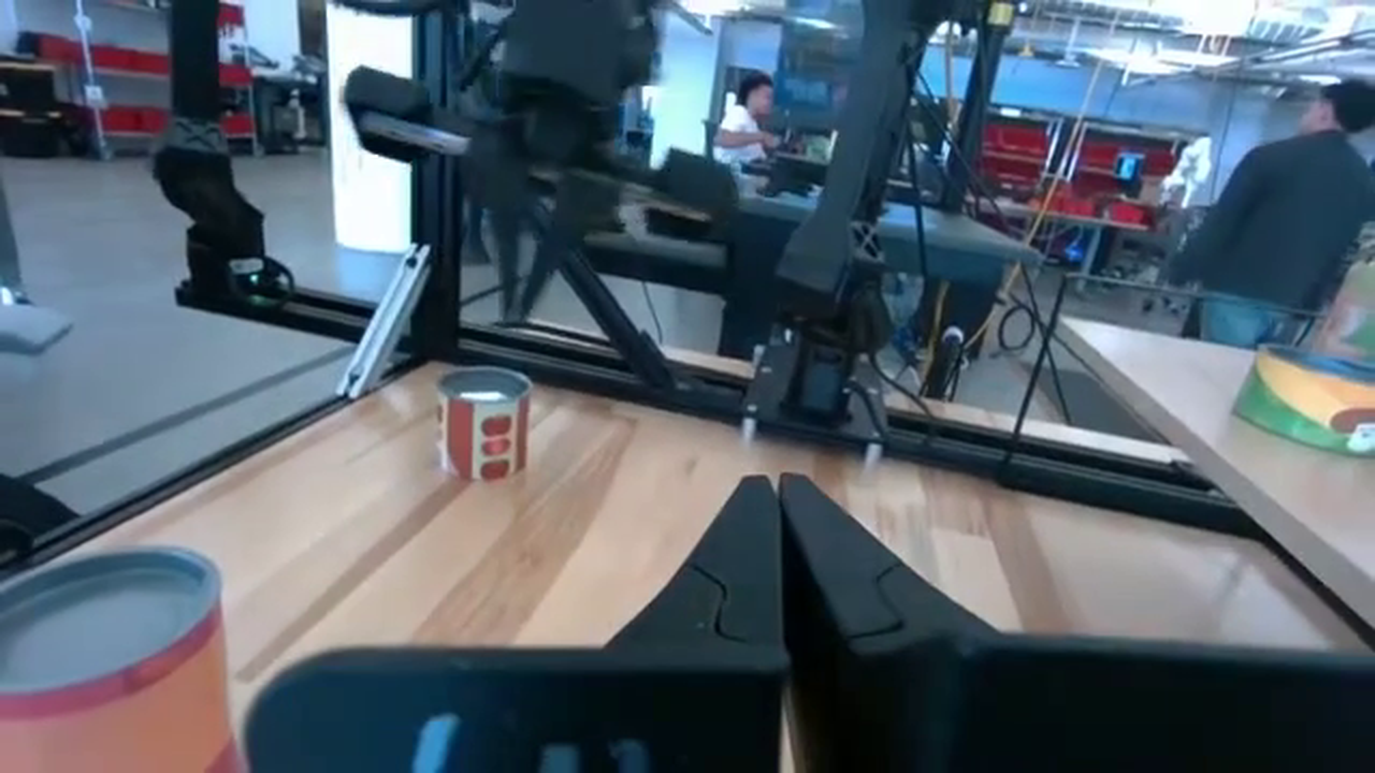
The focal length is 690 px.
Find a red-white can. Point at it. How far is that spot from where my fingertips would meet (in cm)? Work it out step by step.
Where the fingertips would meet: pixel (762, 506), depth: about 10.9 cm
Red-white can: pixel (484, 394), depth: about 47.8 cm
Forward = object depth - fingertip depth = 47.8 - 10.9 = 36.9 cm
Right of the fingertips: about -15.8 cm
Down from the fingertips: about -1.6 cm
Straight-line distance = sqrt(forward^2 + right^2 + down^2) = sqrt(36.9^2 + (-15.8)^2 + (-1.6)^2) = 40.2 cm
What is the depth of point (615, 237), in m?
1.033
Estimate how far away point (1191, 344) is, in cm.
49.0
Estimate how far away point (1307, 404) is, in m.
0.320
